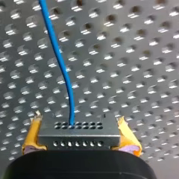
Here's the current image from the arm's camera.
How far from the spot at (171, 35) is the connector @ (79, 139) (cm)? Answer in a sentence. The estimated distance from the spot at (171, 35) to the connector @ (79, 139) is 13.3 cm.
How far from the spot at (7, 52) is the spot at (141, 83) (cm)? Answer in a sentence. The estimated distance from the spot at (7, 52) to the spot at (141, 83) is 13.2 cm.
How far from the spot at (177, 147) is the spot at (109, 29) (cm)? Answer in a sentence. The estimated distance from the spot at (177, 147) to the spot at (109, 29) is 17.4 cm.
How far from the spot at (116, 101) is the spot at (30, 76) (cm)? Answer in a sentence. The estimated distance from the spot at (116, 101) to the spot at (30, 76) is 9.2 cm.
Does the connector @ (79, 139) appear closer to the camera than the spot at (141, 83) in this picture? Yes.
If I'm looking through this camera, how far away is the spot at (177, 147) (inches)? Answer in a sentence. The depth of the spot at (177, 147) is 11.0 in.
